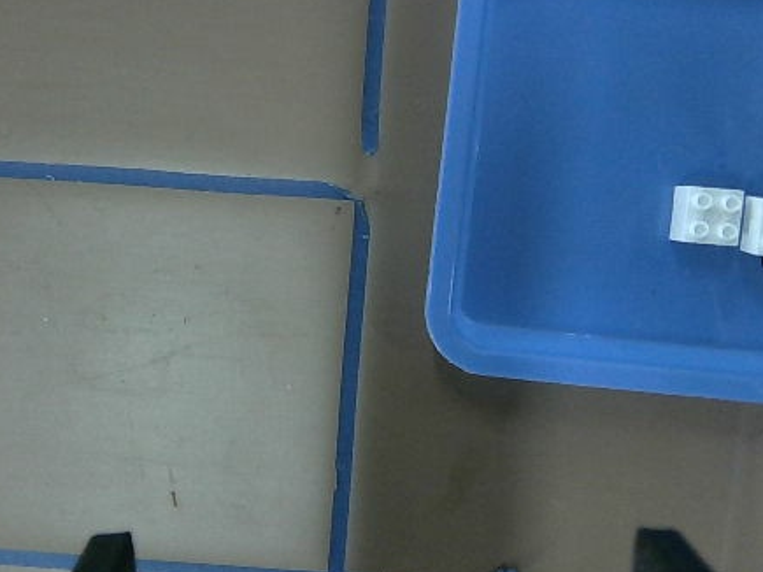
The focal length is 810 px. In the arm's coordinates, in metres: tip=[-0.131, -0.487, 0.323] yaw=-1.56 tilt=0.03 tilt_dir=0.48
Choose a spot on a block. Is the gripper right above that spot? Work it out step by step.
Block: pixel (704, 213)
Going straight down, the gripper lands at: (355, 300)
Error right in the image ≈ 0.198 m
Error up in the image ≈ 0.051 m
Image right, in the arm's axes = (cos(yaw), sin(yaw)) = (cos(-1.56), sin(-1.56)) = (0.011, -1.000)
Image up, in the arm's axes = (-sin(yaw), cos(yaw)) = (1.000, 0.011)
Move = error right × image right + error up × image up = 0.198 × (0.011, -1.000) + 0.051 × (1.000, 0.011) = (0.053, -0.197) m
Target = tip + move = (-0.131, -0.487) + (0.053, -0.197) = (-0.078, -0.684) m
Length of the move = √(0.053² + (-0.197)²) = 0.204 m
Lined up (within 0.02 m)? 0.204 ≥ 0.02, so no
